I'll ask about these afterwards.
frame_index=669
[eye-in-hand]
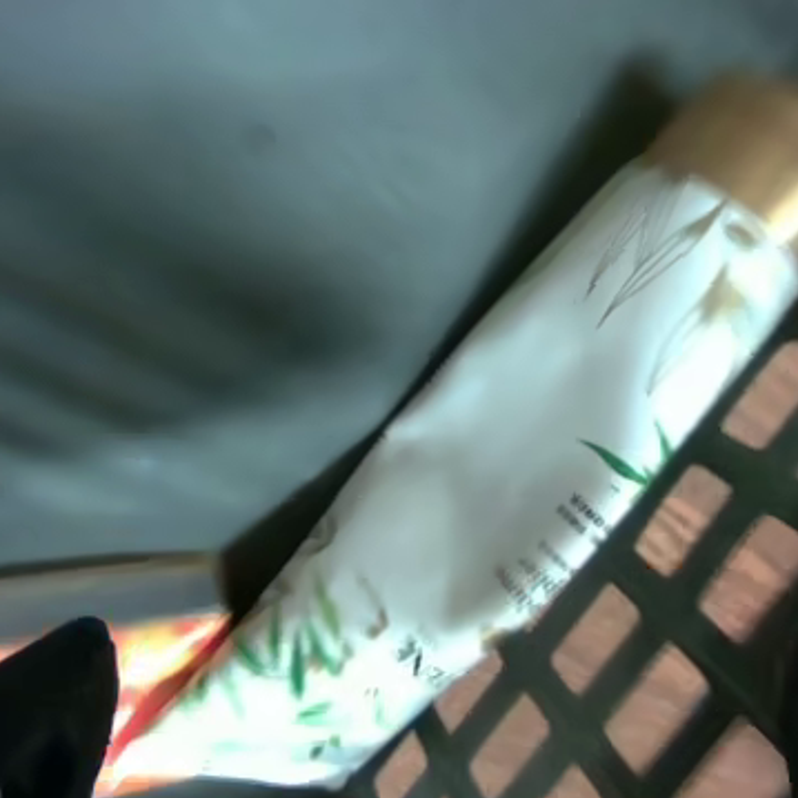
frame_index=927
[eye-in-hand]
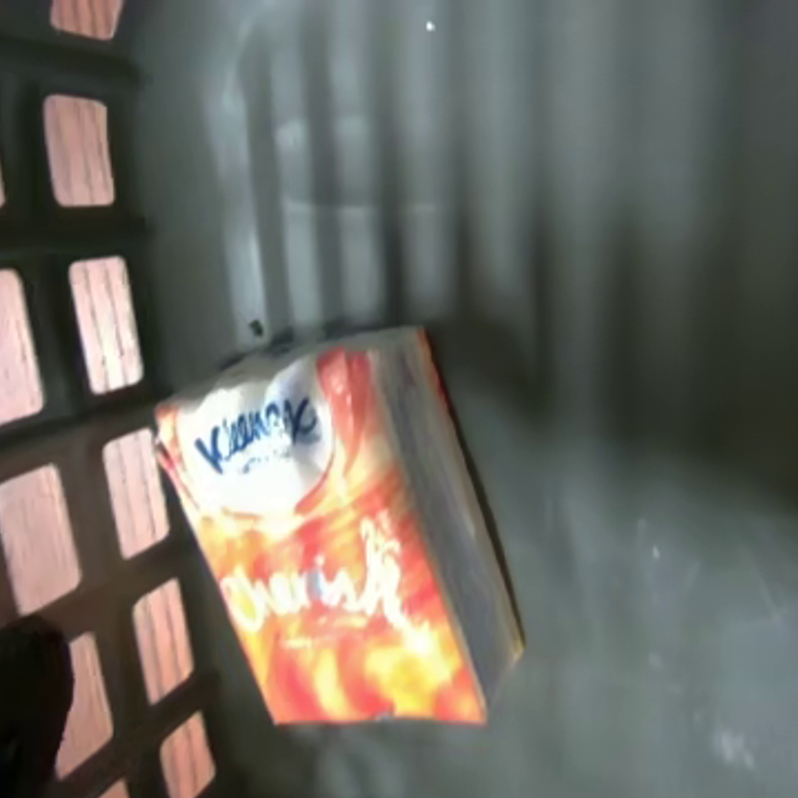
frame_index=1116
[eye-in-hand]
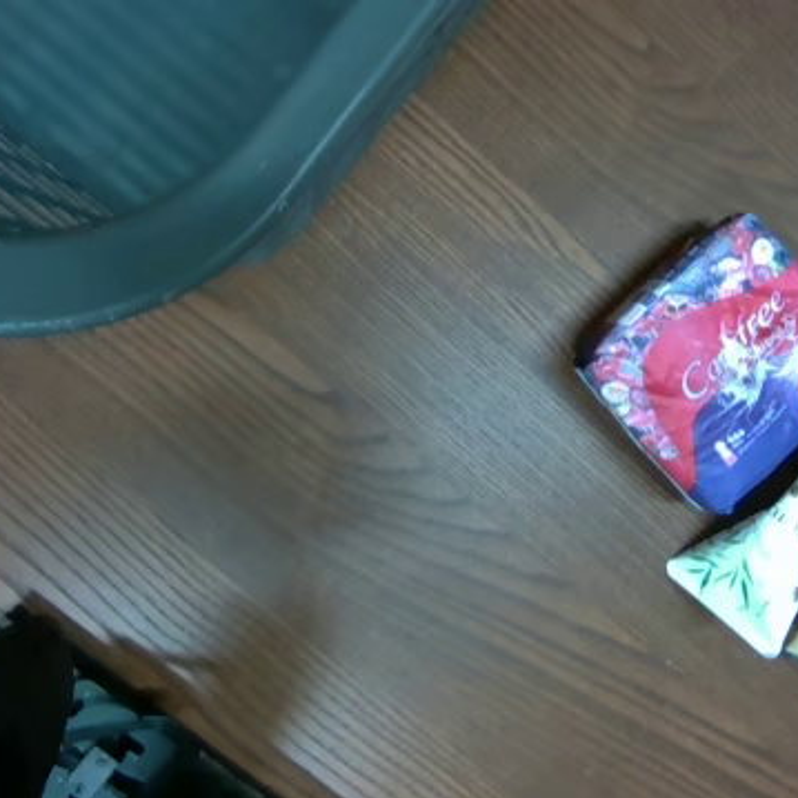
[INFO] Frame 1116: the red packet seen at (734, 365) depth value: 38.3 centimeters
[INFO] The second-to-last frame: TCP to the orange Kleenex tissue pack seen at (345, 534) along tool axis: 3.5 centimeters
